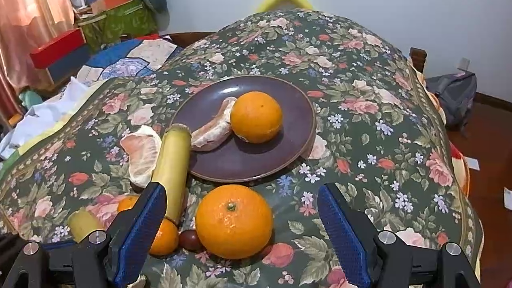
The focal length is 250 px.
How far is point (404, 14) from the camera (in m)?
1.144
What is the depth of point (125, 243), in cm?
7.0
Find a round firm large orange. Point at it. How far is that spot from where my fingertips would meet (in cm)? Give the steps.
Where the fingertips would meet: at (242, 193), depth ≈ 12.9 cm
Round firm large orange: at (234, 221), depth ≈ 18.2 cm
Forward = object depth − fingertip depth = 18.2 − 12.9 = 5.3 cm
Right of the fingertips ≈ -0.6 cm
Down from the fingertips ≈ 3.7 cm
Distance = √(forward² + right² + down²) = √(5.3² + (-0.6)² + 3.7²) = 6.5 cm
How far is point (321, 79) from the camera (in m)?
0.448
